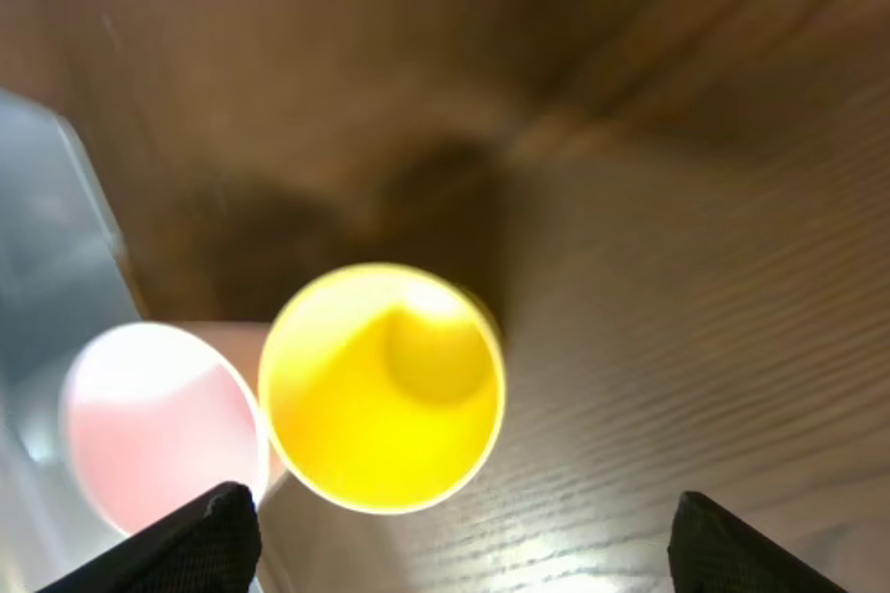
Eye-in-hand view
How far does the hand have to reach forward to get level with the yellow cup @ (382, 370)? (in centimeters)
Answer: Still 15.4 centimeters.
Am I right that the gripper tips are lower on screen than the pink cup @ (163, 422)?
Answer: Yes.
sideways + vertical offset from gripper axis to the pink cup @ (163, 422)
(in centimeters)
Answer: Move the gripper 11.5 centimeters to the left and 5.9 centimeters down.
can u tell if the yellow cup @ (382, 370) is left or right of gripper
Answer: left
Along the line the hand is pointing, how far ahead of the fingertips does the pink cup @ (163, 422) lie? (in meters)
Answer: 0.118 meters or so.
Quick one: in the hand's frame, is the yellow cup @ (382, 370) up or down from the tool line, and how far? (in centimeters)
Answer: Move the gripper 5.5 centimeters down.
